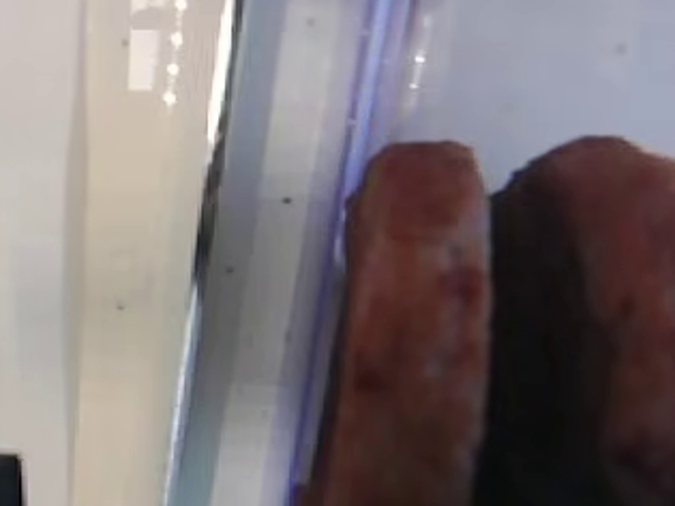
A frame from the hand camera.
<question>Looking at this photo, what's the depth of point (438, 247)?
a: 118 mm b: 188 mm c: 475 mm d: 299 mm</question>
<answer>a</answer>
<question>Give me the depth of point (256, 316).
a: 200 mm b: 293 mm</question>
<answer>a</answer>
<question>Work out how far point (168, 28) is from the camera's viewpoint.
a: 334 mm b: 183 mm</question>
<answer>b</answer>
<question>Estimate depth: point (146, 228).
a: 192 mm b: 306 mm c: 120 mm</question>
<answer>a</answer>
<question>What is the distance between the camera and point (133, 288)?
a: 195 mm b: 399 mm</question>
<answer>a</answer>
